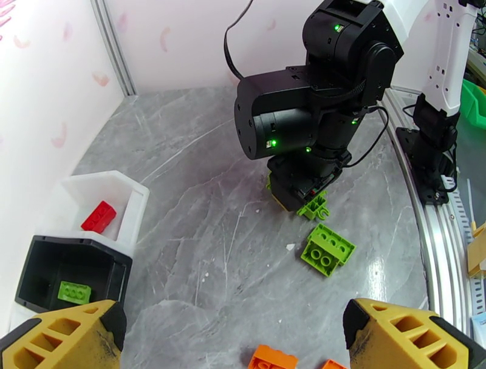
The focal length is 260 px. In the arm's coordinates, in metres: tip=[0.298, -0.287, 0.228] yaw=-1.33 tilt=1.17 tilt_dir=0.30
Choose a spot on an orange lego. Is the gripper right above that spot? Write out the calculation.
Orange lego: pixel (267, 358)
Spot straight below the gripper: (262, 348)
Gap right in the picture ≈ 0.005 m
Gap up in the picture ≈ -0.013 m
Picture right, in the arm's axes = (cos(yaw), sin(yaw)) = (cos(-1.33), sin(-1.33)) = (0.238, -0.971)
Picture up, in the arm's axes = (-sin(yaw), cos(yaw)) = (0.971, 0.238)
Move = gap right * picture right + gap up * picture up = 0.005 * (0.238, -0.971) + (-0.013) * (0.971, 0.238) = (-0.011, -0.008) m
Goal = tip + move = (0.298, -0.287) + (-0.011, -0.008) = (0.287, -0.295) m
Distance to move = sqrt((-0.011)^2 + (-0.008)^2) = 0.014 m
Lined up (within 0.02 m)? 0.014 < 0.02, so yes
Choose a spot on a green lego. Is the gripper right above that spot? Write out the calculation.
Green lego: pixel (71, 292)
Spot straight below the gripper: (262, 348)
Gap right in the picture ≈ -0.283 m
Gap up in the picture ≈ 0.055 m
Picture right, in the arm's axes = (cos(yaw), sin(yaw)) = (cos(-1.33), sin(-1.33)) = (0.238, -0.971)
Picture up, in the arm's axes = (-sin(yaw), cos(yaw)) = (0.971, 0.238)
Move = gap right * picture right + gap up * picture up = -0.283 * (0.238, -0.971) + 0.055 * (0.971, 0.238) = (-0.014, 0.288) m
Goal = tip + move = (0.298, -0.287) + (-0.014, 0.288) = (0.284, 0.001) m
Distance to move = sqrt((-0.014)^2 + 0.288^2) = 0.288 m
Lined up (within 0.02 m)? 0.288 >= 0.02, so no
